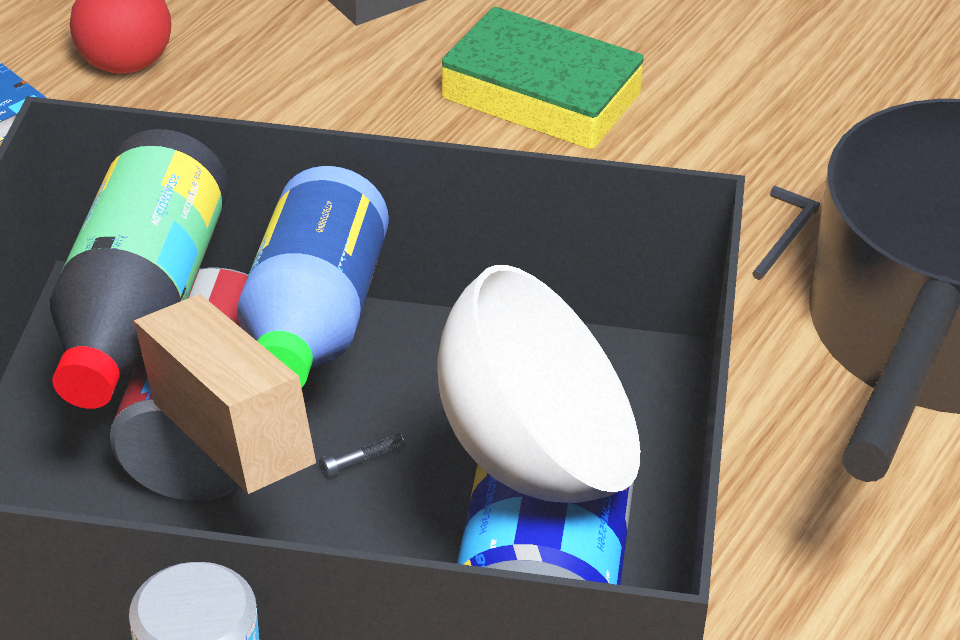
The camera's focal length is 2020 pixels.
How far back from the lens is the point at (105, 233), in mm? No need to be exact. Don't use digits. One thousand twenty-nine millimetres
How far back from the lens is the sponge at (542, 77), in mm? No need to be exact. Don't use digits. One thousand three hundred one millimetres
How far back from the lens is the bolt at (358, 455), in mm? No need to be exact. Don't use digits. One thousand seventy-eight millimetres
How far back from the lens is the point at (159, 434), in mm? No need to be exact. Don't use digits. One thousand twenty-eight millimetres
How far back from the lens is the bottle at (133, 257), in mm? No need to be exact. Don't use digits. One thousand seventeen millimetres
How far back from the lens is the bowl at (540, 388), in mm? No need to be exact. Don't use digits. Nine hundred ninety-seven millimetres
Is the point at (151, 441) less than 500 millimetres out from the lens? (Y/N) N
